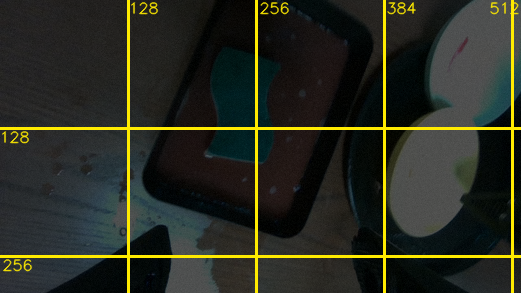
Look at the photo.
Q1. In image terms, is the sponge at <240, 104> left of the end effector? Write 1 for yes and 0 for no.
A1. 1

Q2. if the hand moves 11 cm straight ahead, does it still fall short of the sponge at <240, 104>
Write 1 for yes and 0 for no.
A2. 1

